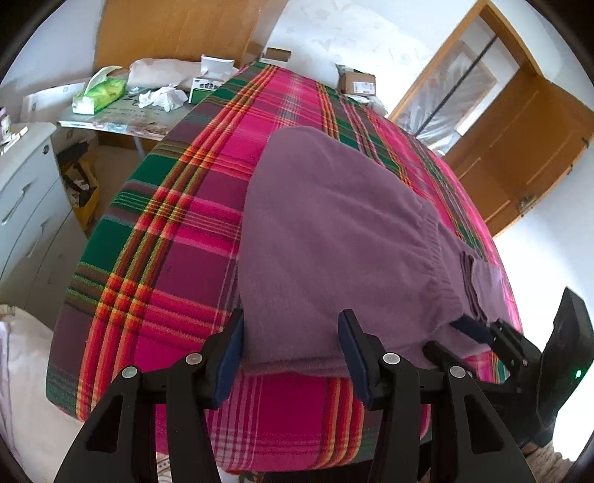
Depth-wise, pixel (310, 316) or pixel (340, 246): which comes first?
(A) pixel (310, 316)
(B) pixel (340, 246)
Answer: A
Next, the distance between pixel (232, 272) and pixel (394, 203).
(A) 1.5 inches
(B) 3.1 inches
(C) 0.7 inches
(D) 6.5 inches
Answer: D
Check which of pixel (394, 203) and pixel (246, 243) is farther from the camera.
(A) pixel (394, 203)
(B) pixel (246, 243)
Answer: A
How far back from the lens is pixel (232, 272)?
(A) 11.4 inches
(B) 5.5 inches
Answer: B
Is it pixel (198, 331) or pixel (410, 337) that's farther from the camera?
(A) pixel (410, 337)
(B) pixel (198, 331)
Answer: A
